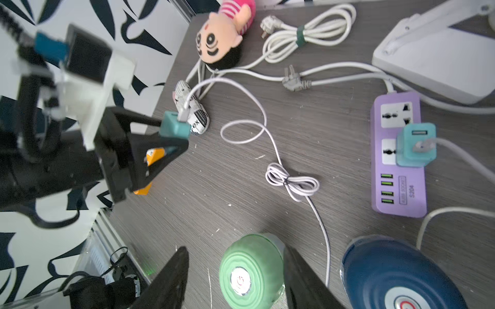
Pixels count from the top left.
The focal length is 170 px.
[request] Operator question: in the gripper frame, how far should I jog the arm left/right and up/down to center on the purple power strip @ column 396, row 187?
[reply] right 0.204 metres, down 0.046 metres
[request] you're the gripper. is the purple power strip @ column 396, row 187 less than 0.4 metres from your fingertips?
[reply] yes
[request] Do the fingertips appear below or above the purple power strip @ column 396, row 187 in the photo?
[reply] below
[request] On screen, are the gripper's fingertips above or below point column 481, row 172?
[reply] below
